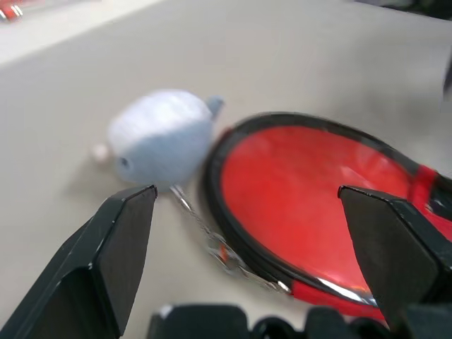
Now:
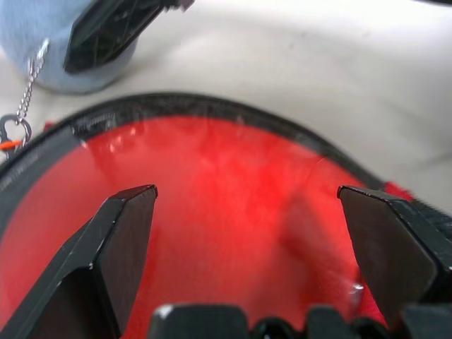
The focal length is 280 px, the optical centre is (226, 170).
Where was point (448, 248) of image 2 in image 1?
on the gripper
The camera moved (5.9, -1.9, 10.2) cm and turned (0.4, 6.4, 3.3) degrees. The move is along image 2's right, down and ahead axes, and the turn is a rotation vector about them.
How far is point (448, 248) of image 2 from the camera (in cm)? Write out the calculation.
In image 1: it moves with the camera, so can't triangulate
Estimated depth ≈ 6.1 cm
